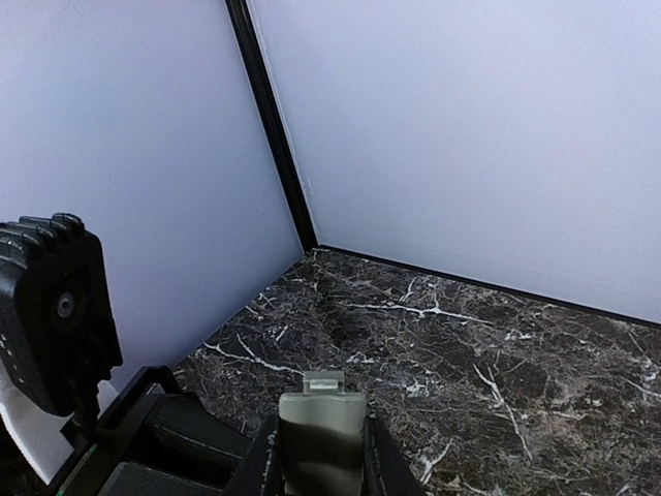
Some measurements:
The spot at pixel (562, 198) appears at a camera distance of 44.5 cm.
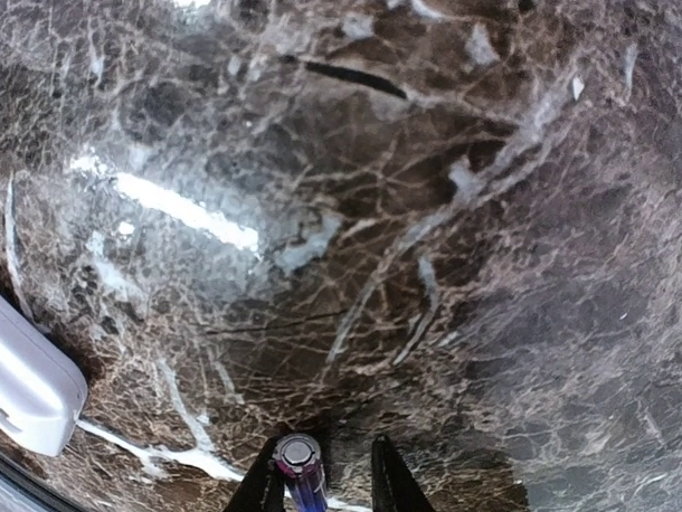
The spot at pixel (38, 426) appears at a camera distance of 7.8 cm.
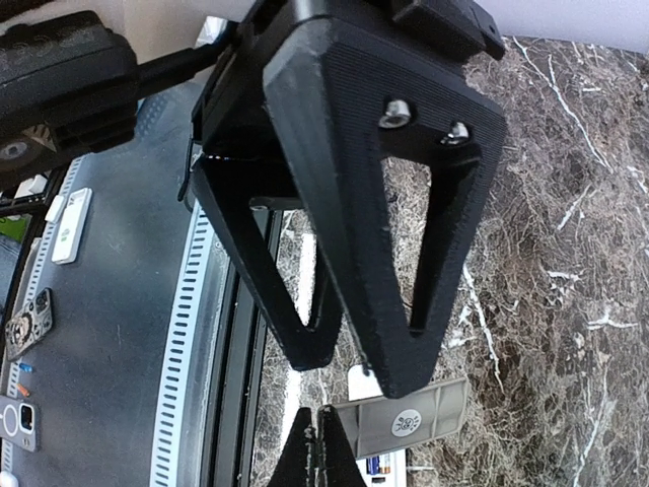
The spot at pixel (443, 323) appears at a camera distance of 8.2 cm.
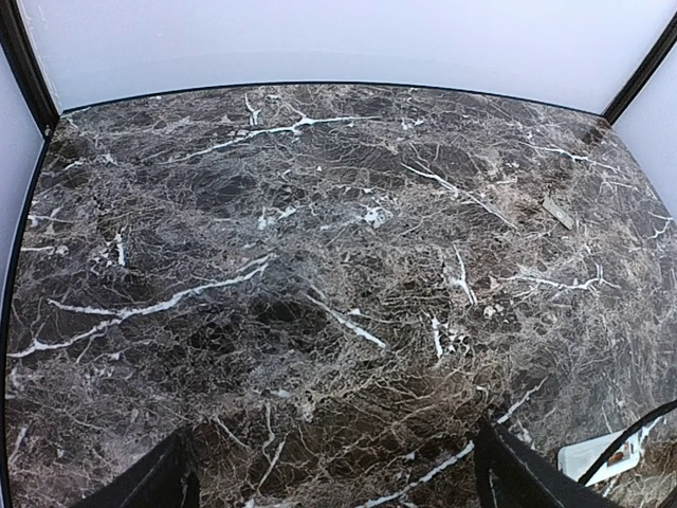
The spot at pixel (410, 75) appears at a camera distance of 53.9 cm.
